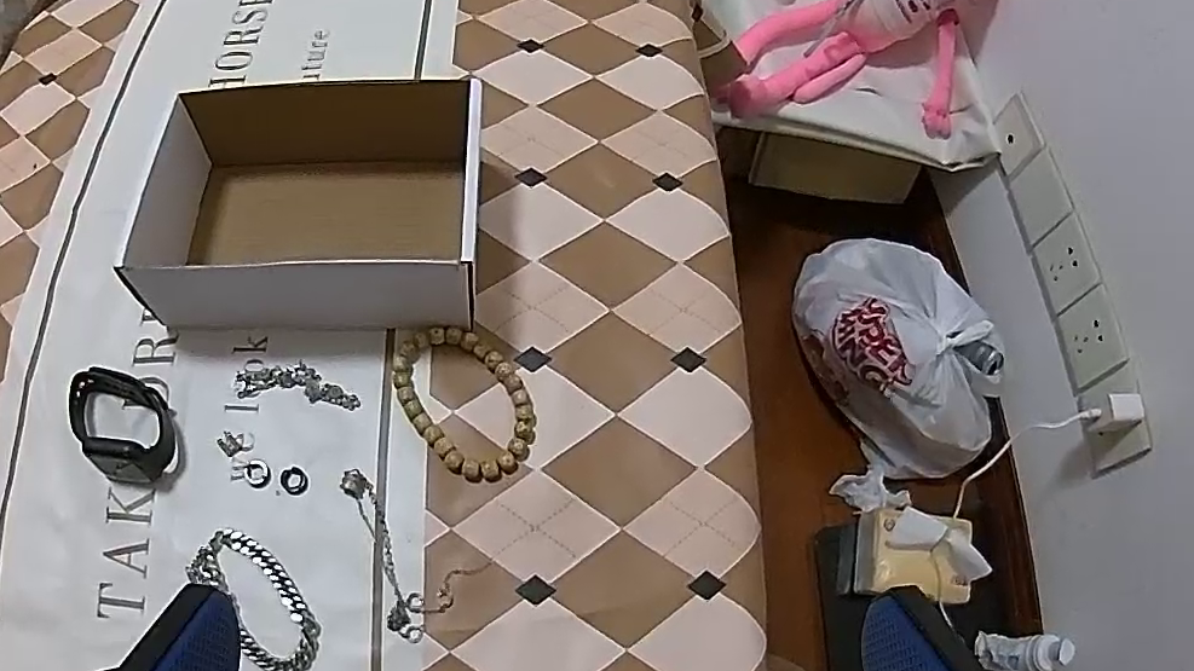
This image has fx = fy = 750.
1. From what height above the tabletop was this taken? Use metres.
0.359 metres
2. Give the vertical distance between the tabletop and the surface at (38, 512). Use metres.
0.000 metres
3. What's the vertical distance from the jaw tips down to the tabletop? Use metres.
0.226 metres
